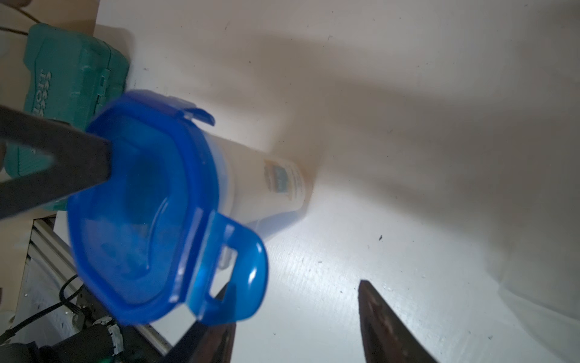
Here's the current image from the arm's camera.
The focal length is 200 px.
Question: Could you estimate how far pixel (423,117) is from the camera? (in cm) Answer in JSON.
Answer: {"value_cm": 17.6}

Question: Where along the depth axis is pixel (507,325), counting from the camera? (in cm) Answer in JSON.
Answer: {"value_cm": 15.2}

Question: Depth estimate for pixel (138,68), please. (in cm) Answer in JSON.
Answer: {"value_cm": 31.4}

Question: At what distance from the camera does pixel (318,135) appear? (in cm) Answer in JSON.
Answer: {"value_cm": 20.8}

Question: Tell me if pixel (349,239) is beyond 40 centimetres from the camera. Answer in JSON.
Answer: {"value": false}

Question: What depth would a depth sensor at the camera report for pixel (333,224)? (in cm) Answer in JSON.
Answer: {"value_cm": 19.9}

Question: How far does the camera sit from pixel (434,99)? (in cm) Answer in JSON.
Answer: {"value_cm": 17.3}

